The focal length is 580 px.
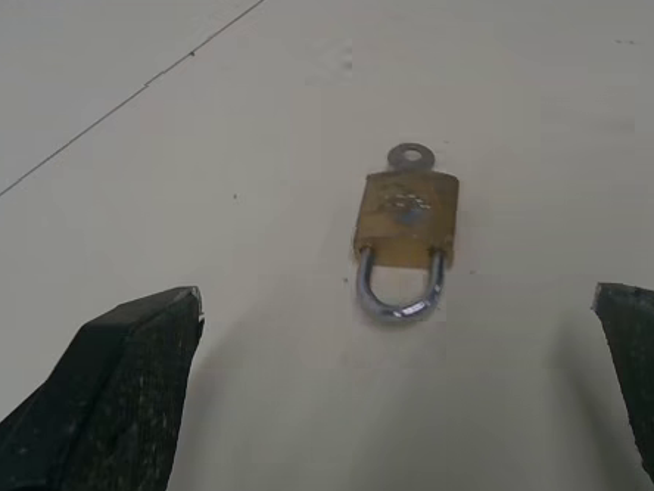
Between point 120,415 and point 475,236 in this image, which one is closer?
point 120,415

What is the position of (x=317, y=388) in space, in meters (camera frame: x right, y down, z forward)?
(-0.002, 0.029, 0.118)

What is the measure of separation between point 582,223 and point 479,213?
24 mm

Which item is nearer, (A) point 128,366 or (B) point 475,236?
(A) point 128,366

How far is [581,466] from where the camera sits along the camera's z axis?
98 millimetres

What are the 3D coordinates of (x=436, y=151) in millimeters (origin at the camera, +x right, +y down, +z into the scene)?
(30, -25, 156)

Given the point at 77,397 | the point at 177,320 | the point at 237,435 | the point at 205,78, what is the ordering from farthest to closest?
the point at 205,78, the point at 237,435, the point at 177,320, the point at 77,397

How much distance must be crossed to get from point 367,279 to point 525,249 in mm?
37

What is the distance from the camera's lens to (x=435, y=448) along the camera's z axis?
106 millimetres

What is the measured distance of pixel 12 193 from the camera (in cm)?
18.3

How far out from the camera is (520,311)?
120 mm

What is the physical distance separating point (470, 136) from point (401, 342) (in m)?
0.066

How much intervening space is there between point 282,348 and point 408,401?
0.030 meters

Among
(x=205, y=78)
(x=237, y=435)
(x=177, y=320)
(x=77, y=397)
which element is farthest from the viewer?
(x=205, y=78)

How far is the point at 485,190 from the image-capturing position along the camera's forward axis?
14.4cm

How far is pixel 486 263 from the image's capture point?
130mm

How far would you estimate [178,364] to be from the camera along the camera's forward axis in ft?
0.307

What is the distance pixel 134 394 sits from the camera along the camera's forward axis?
7.4 cm

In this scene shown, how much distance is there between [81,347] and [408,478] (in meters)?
0.062

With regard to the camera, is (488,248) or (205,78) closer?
(488,248)

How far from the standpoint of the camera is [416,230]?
5.27 inches

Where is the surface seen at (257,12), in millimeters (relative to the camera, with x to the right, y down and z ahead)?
(-27, -90, 227)
